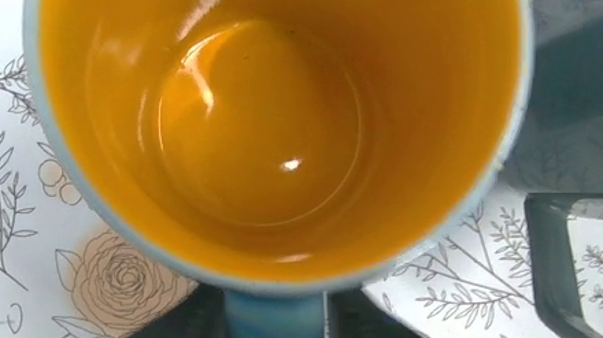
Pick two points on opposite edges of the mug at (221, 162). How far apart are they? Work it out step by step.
Real size: about 6.9 cm
Edges: (65, 162), (500, 162)
Apparent size = 500 - 65 = 435 px
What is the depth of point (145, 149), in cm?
14.2
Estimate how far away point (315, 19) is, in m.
0.142
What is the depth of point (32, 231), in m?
0.195
